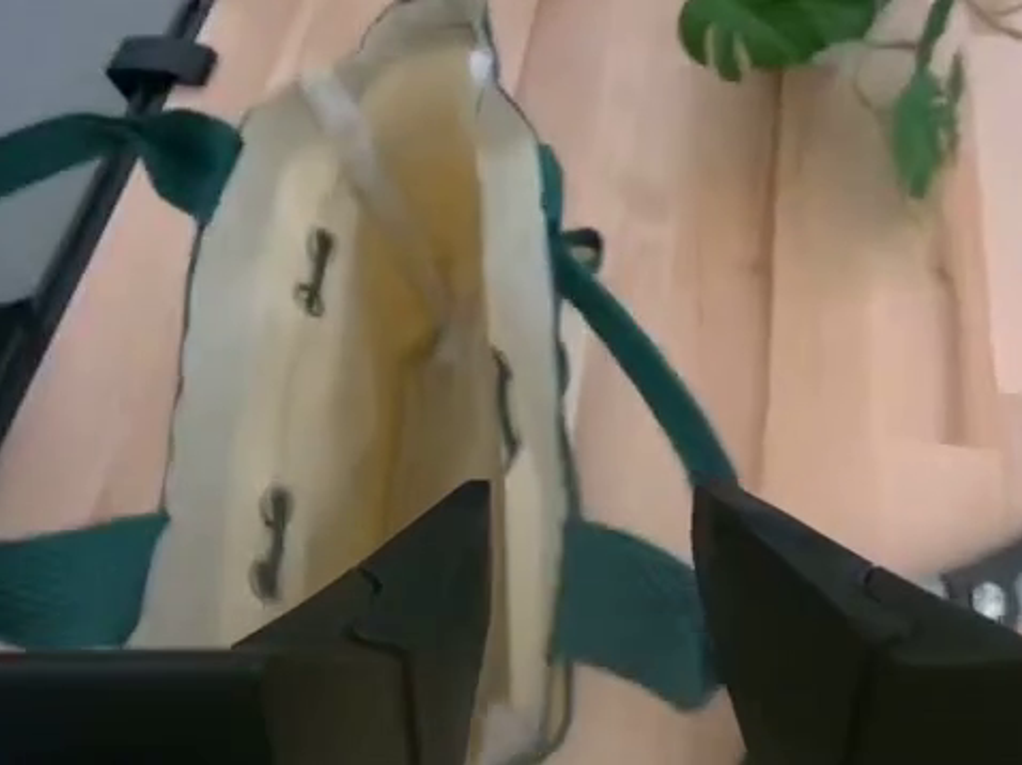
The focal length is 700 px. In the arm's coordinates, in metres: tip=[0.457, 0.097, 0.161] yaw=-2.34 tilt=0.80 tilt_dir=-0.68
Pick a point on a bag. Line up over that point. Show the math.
Bag: at (407, 375)
Where the gripper would land: (599, 626)
Error right in the picture ≈ -0.078 m
Error up in the picture ≈ 0.101 m
Picture right, in the arm's axes = (cos(yaw), sin(yaw)) = (cos(-2.34), sin(-2.34)) = (-0.696, -0.718)
Picture up, in the arm's axes = (-sin(yaw), cos(yaw)) = (0.718, -0.696)
Move = error right × picture right + error up × picture up = -0.078 × (-0.696, -0.718) + 0.101 × (0.718, -0.696) = (0.127, -0.014) m
Target = tip + move = (0.457, 0.097) + (0.127, -0.014) = (0.584, 0.083) m
Distance to move = √(0.127² + (-0.014)²) = 0.128 m
Lined up before moving (within 0.02 m)? 0.128 ≥ 0.02, so no
